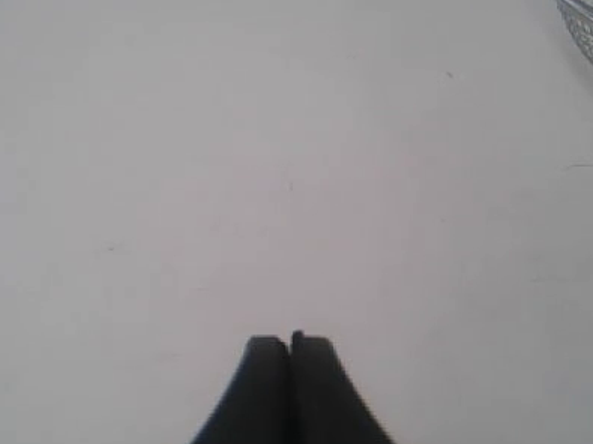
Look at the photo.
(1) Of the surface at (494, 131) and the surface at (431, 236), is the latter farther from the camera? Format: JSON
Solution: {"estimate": false}
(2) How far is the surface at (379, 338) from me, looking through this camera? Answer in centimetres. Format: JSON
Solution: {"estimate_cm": 28.3}
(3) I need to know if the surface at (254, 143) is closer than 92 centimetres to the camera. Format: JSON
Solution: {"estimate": true}
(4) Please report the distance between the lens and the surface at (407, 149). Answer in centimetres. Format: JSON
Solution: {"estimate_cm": 36.4}
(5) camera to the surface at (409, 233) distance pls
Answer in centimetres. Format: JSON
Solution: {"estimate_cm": 32.3}
